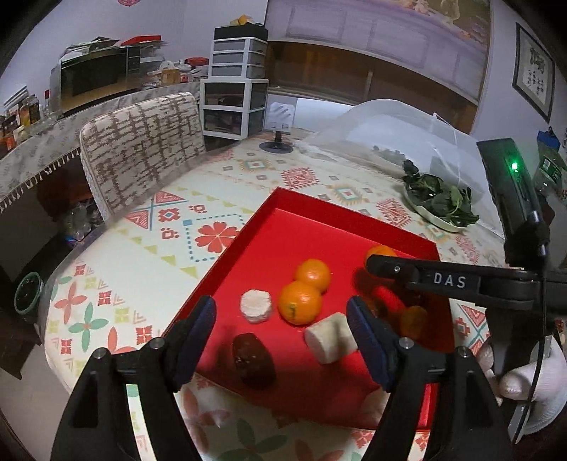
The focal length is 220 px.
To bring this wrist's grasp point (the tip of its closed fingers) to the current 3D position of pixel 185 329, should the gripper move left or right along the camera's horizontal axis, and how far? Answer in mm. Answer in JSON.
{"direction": "left", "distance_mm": 39}

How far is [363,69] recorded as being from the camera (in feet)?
3.52

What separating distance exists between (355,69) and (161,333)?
1688 mm

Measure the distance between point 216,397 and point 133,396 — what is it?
7.1 cm

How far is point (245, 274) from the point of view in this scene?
0.691 feet

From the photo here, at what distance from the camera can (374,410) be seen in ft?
0.36

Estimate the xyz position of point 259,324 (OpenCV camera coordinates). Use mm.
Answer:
(-19, 71, 174)

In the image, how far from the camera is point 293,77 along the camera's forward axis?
1294 mm

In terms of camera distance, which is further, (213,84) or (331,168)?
(213,84)

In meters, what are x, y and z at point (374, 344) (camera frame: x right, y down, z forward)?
(0.035, 0.040, 0.070)

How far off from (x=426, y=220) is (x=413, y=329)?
279 millimetres

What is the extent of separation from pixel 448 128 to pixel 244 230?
61.1cm

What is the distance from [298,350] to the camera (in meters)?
0.16

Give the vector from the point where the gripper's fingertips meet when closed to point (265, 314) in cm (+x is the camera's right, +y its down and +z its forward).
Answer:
(-1.3, 2.5, 3.8)

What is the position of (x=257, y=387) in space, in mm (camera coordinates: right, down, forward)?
(-18, 107, 131)

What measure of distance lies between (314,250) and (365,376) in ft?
0.49

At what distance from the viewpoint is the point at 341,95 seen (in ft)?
4.14

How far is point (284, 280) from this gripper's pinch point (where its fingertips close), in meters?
0.08

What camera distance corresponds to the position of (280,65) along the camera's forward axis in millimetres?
1259

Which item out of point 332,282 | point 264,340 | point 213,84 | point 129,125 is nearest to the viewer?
point 264,340

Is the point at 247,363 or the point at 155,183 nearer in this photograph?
the point at 247,363

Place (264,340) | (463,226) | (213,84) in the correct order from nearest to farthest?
(264,340) < (463,226) < (213,84)

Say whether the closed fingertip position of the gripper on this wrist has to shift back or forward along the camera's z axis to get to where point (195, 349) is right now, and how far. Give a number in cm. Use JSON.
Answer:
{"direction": "back", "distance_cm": 5.4}

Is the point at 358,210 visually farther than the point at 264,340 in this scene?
Yes

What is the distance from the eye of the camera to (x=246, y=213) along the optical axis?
0.29m

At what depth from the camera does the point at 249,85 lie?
3.515 feet

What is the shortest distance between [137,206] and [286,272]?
24.1 cm
